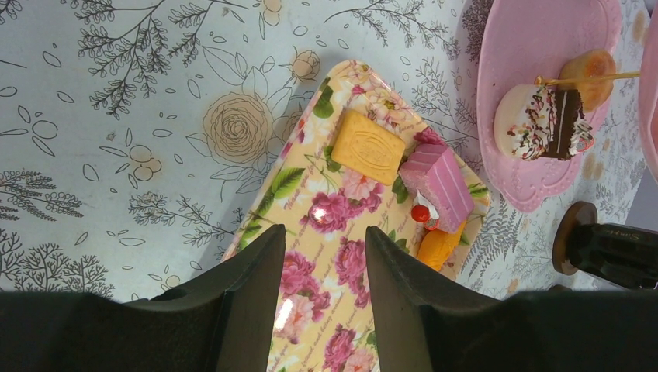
Question: To line the round orange cake @ x=590, y=66 up horizontally with the fish-shaped orange cake @ x=440, y=244 in the image, which way should it slide, left or right?
(a) right
(b) left
Answer: (b)

Question: If the image is revealed gradually from the bottom up, which of the fish-shaped orange cake @ x=440, y=244 or the round orange cake @ x=590, y=66 appears first?
(a) the fish-shaped orange cake
(b) the round orange cake
Answer: (a)

Question: If the robot shifts sideways to the camera's left, does it go away from or toward the fish-shaped orange cake @ x=440, y=244?
(a) toward
(b) away from
Answer: (b)

Question: Starting at the round orange cake @ x=590, y=66 in the picture, which direction, right or left, leads horizontally to the pink cake @ x=436, y=175?
(a) right
(b) left
Answer: (b)

Question: Turn this photo upside down. Is the gripper then to the right or left of the pink cake @ x=436, y=175?
(a) right
(b) left
Answer: (a)

